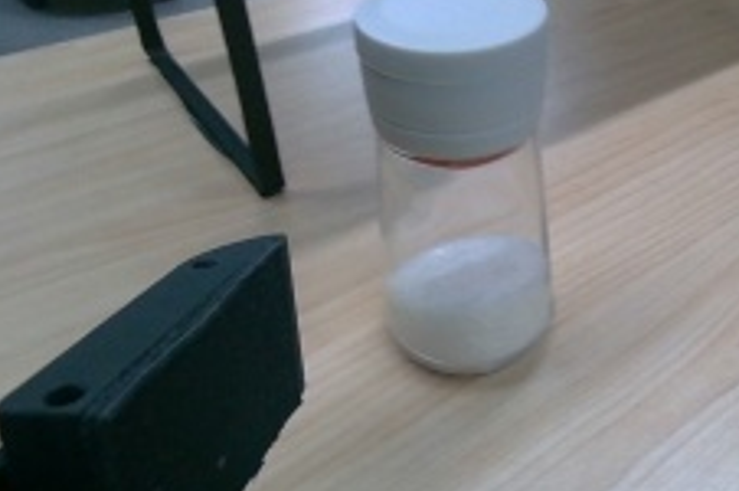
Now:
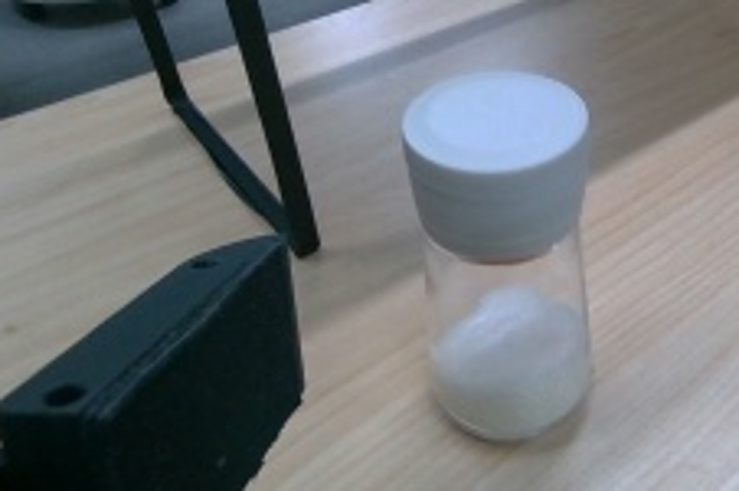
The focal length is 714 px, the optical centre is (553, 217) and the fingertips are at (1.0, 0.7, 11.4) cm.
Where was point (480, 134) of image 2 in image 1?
[434, 21]
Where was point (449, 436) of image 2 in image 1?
[402, 368]
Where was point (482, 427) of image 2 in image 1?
[434, 357]
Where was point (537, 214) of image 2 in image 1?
[492, 105]
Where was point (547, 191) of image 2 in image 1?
[502, 79]
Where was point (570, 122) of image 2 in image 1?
[529, 15]
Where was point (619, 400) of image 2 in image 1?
[580, 342]
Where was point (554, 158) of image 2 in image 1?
[509, 43]
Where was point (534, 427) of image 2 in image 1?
[488, 359]
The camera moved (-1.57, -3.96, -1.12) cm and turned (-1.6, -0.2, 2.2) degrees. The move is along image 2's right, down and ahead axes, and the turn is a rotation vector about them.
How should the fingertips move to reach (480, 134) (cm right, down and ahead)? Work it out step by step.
Same point in image 1: (434, 21)
Lens distortion: small
Without the rotation = (434, 21) rotated by (1.6, 0.2, -2.2) degrees = (428, 4)
Parallax in y = 4 - 134 = -130 px
Pixels from centre = 4 - 217 = -213 px
Depth = (focal length * move down - pixels from centre * move ahead) / parallax = (714 * (-3.96) - (-213) * (-1.12)) / (-130) = (-2827.44 - 238.56) / (-130) = -3066 / (-130) = 23.6 cm
Right of the camera = (x - centre x) * depth / focal length = (480 - 553) * 23.6 / 714 = -2.4 cm
Down from the camera = (y - centre y) * depth / focal length = (134 - 217) * 23.6 / 714 = -2.7 cm
Offset = (right, down, depth) - fingertips = (-2.4, -2.7, 23.6) - (1.0, 0.7, 11.4) = (-3.4, -3.4, 12.2) cm
Between the fingers? no
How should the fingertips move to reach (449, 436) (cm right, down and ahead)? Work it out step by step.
Same point in image 1: (402, 368)
Lens distortion: small
Without the rotation = (402, 368) rotated by (1.6, 0.2, -2.2) degrees = (411, 353)
Parallax in y = 353 - 436 = -83 px
Pixels from centre = 353 - 217 = 136 px
Depth = (focal length * move down - pixels from centre * move ahead) / parallax = (714 * (-3.96) - 136 * (-1.12)) / (-83) = (-2827.44 - (-152.32)) / (-83) = -2675.12 / (-83) = 32.2 cm
Right of the camera = (x - centre x) * depth / focal length = (449 - 553) * 32.2 / 714 = -4.7 cm
Down from the camera = (y - centre y) * depth / focal length = (436 - 217) * 32.2 / 714 = 9.9 cm
Offset = (right, down, depth) - fingertips = (-4.7, 9.9, 32.2) - (1.0, 0.7, 11.4) = (-5.7, 9.2, 20.8) cm
Between the fingers? no
